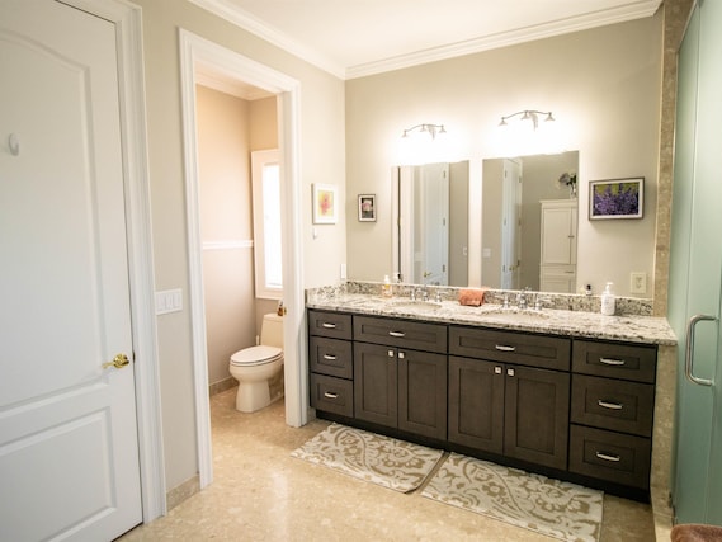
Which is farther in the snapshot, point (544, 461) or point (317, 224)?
point (317, 224)

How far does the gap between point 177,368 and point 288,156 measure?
5.13 ft

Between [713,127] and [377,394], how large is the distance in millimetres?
2288

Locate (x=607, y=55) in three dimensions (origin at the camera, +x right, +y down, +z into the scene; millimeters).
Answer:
(1474, -1290, 2641)

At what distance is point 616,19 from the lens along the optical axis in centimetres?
258

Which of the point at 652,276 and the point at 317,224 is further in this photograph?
the point at 317,224

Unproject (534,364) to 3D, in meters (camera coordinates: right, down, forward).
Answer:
(0.96, 0.52, 2.44)

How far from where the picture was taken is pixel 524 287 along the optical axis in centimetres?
299

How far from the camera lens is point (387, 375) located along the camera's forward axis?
9.70 ft

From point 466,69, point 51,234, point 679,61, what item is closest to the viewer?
point 51,234

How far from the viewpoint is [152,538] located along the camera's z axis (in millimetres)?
2086

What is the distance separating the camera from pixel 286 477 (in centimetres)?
259

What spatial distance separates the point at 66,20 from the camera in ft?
5.90

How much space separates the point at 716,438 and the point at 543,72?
2352mm

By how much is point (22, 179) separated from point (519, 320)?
249 cm

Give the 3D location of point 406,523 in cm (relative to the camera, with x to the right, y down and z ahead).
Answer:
(23, 124, 218)

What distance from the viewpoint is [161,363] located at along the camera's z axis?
87.8 inches

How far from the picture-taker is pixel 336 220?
3.55m

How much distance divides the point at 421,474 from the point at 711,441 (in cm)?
158

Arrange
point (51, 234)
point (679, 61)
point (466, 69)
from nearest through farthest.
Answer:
point (51, 234), point (679, 61), point (466, 69)

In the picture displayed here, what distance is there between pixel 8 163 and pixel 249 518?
6.20 ft

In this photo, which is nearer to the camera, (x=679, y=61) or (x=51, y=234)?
(x=51, y=234)

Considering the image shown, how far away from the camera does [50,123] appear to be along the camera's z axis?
1.77 m
